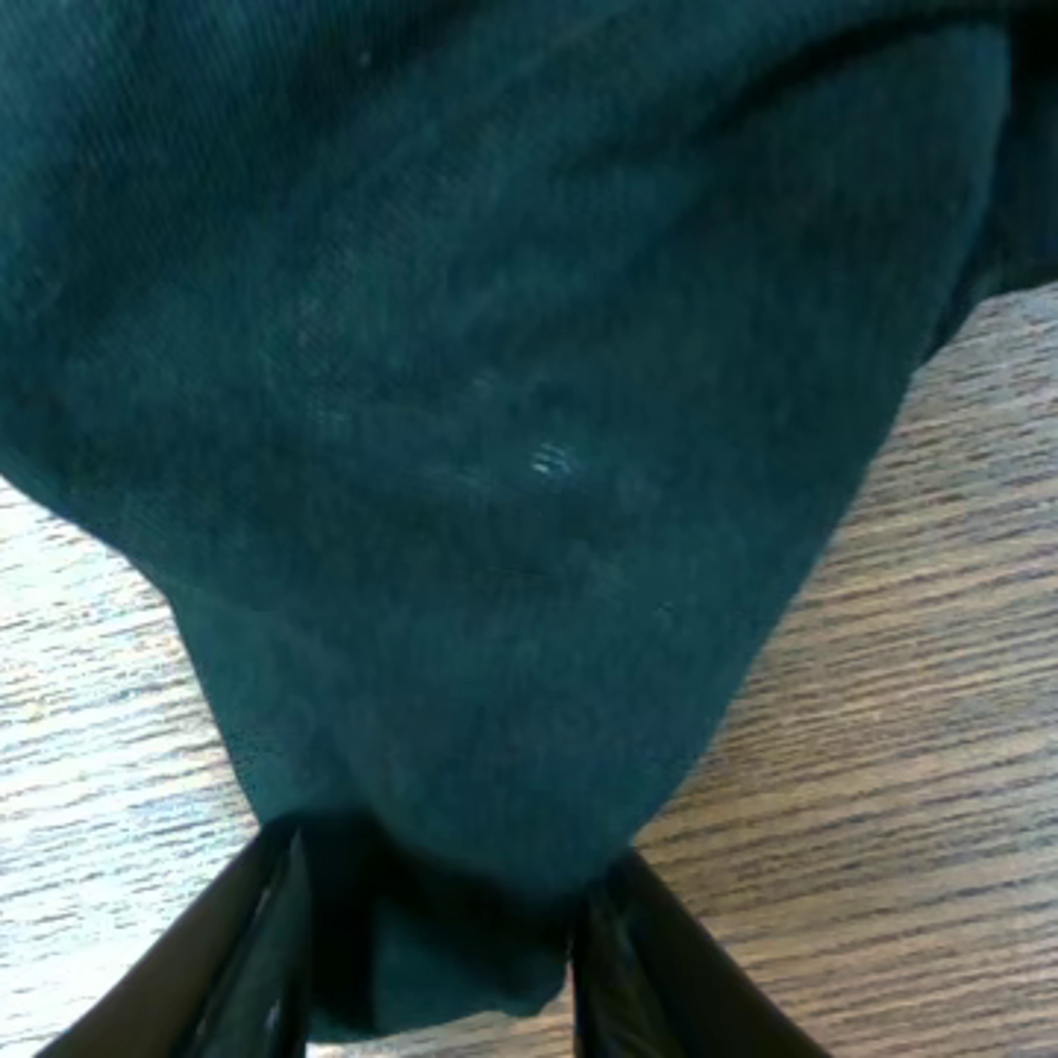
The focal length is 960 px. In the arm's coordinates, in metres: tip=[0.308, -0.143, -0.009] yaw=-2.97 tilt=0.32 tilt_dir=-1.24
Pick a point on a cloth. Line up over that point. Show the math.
Cloth: pixel (436, 298)
Going straight down, the gripper lands at: (436, 867)
Offset right in the image ~ 0.000 m
Offset up in the image ~ 0.055 m
Image right, in the arm's axes = (cos(yaw), sin(yaw)) = (cos(-2.97), sin(-2.97)) = (-0.985, -0.171)
Image up, in the arm's axes = (-sin(yaw), cos(yaw)) = (0.171, -0.985)
Move = offset right * image right + offset up * image up = 0.000 * (-0.985, -0.171) + 0.055 * (0.171, -0.985) = (0.009, -0.054) m
Goal = tip + move = (0.308, -0.143) + (0.009, -0.054) = (0.317, -0.197) m
Distance to move = sqrt(0.009**2 + (-0.054)**2) = 0.055 m
Lined up already (within 0.02 m)? 0.055 >= 0.02, so no
